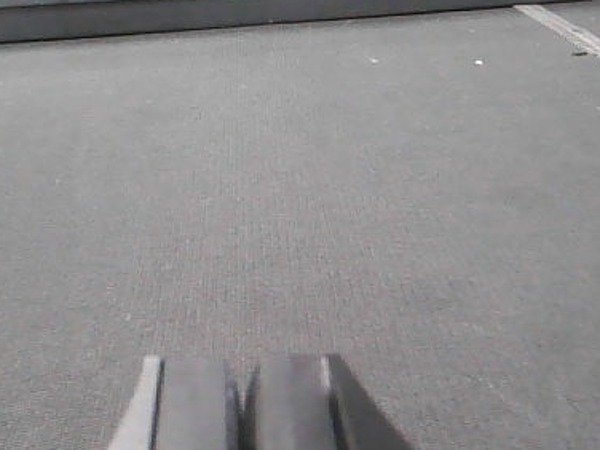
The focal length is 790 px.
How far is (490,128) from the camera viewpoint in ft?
1.891

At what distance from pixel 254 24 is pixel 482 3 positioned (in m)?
0.251

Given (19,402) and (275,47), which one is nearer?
(19,402)

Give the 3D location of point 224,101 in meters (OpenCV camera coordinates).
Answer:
(-0.064, -0.105, 0.659)

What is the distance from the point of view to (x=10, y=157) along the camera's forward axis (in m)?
0.571

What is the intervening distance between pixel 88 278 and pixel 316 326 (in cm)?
12.9

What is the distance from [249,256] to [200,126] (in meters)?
0.211

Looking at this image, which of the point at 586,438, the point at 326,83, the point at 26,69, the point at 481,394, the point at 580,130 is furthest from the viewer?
the point at 26,69

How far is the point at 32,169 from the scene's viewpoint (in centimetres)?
54.8

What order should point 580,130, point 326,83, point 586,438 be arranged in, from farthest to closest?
point 326,83, point 580,130, point 586,438

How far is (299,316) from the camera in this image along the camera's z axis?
0.375 meters

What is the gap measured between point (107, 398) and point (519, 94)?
0.433 m

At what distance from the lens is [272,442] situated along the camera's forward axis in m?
0.091

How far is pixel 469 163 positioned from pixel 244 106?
205 millimetres

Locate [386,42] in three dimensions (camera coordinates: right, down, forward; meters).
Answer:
(0.086, -0.183, 0.789)

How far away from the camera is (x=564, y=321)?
14.41 inches

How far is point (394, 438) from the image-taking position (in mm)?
96

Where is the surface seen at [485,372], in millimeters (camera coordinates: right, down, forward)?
(76, 60, 336)

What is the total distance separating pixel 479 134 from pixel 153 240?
0.822 ft

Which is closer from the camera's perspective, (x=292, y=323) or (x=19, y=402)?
(x=19, y=402)

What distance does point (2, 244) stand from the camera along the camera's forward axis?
0.449m

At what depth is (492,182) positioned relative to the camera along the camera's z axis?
1.631 feet

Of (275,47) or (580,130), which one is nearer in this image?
(580,130)
